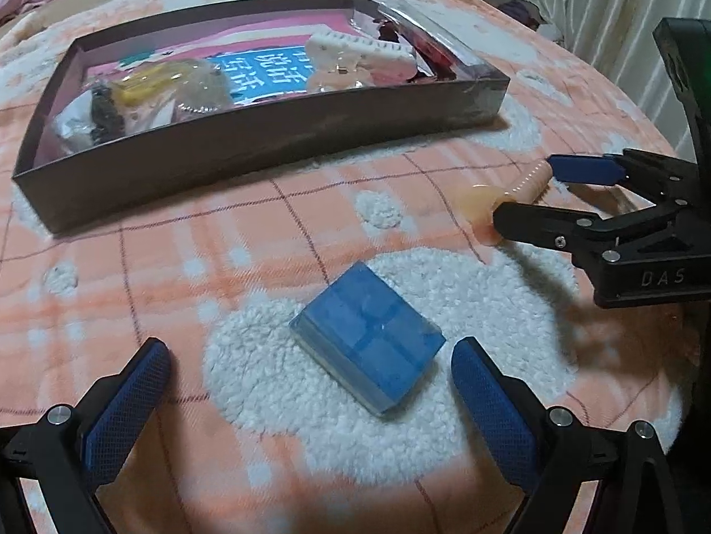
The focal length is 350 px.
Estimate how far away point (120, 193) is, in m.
0.144
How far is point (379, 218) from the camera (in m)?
0.154
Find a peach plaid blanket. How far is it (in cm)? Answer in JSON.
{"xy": [26, 318], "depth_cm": 11.0}
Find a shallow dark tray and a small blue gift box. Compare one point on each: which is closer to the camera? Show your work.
Shallow dark tray: at (252, 164), depth ≈ 16.5 cm
Small blue gift box: at (369, 340), depth ≈ 10.2 cm
Compare the depths: 10.2 < 16.5
Answer: small blue gift box
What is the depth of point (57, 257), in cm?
13.1
